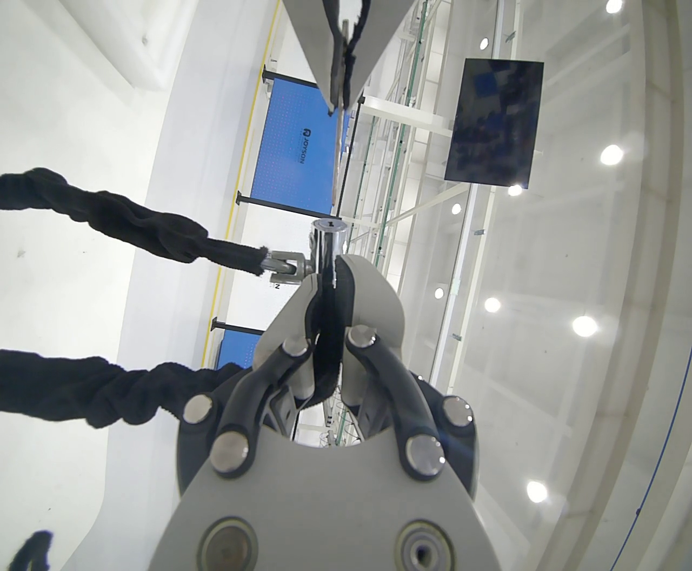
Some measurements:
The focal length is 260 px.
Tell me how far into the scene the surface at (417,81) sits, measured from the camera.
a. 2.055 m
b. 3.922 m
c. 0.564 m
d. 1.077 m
b
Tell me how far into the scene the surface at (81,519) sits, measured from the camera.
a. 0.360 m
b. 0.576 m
a
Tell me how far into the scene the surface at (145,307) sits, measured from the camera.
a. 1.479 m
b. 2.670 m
a
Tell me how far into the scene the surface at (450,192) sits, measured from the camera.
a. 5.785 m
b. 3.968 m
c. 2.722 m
b
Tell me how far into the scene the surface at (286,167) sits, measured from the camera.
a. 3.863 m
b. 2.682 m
b
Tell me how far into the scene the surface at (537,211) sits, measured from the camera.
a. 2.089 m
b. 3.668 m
b
